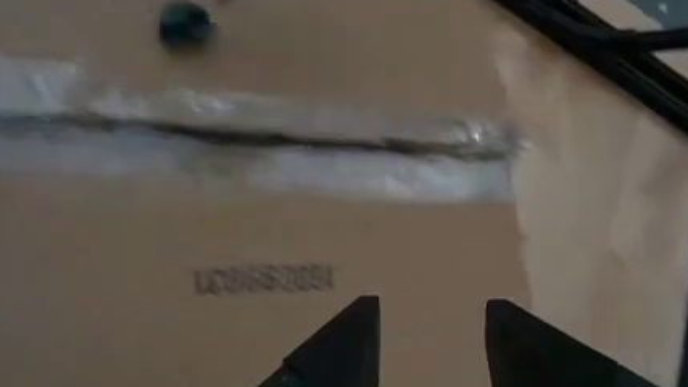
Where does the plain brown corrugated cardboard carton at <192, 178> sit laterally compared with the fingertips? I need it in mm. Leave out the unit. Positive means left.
108
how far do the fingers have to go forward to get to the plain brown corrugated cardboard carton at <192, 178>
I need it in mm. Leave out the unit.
155
